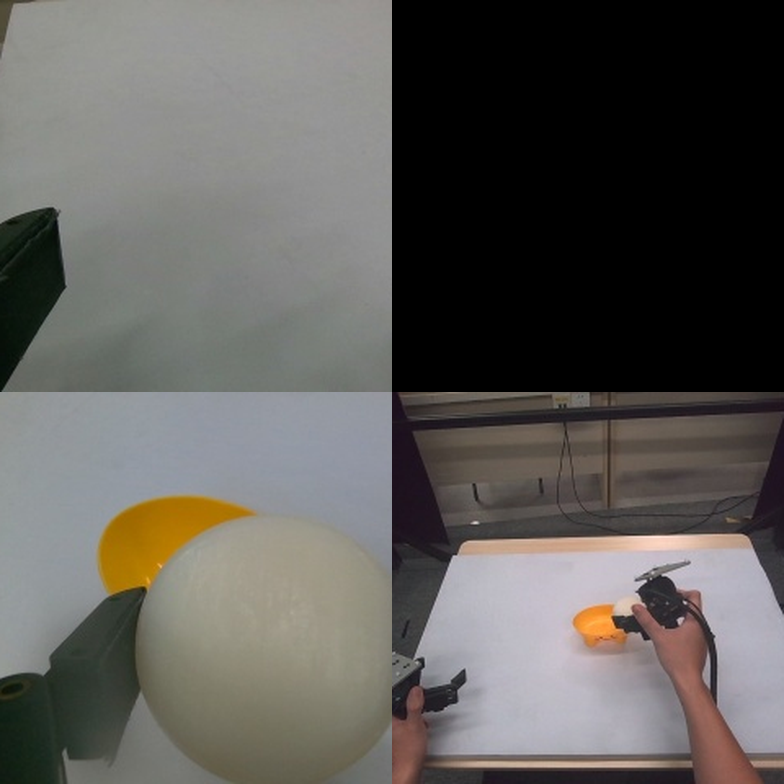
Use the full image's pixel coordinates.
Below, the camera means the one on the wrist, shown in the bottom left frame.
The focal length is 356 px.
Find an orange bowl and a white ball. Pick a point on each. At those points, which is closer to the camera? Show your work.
Orange bowl: at (152, 546), depth ≈ 18.9 cm
White ball: at (271, 654), depth ≈ 6.9 cm
Depths: 6.9 < 18.9
Closer to the camera: white ball
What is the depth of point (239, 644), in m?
0.070
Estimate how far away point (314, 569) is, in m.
0.076
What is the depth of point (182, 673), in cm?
7.3
